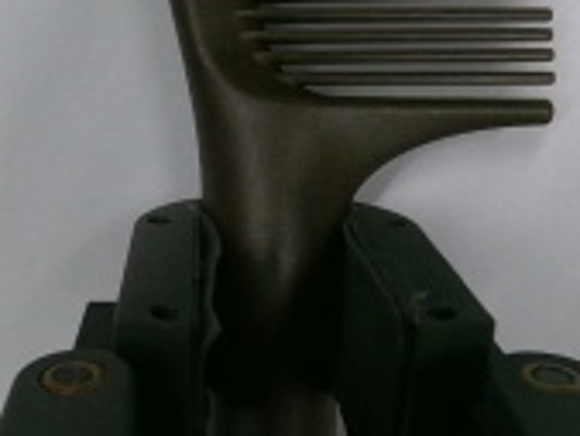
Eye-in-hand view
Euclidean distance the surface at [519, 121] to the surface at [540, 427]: 5 cm
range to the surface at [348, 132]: 9 cm
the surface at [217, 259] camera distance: 9 cm
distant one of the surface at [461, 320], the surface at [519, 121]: The surface at [519, 121]
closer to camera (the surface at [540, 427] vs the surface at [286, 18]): The surface at [540, 427]
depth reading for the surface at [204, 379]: 8 cm
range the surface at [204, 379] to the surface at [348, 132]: 3 cm
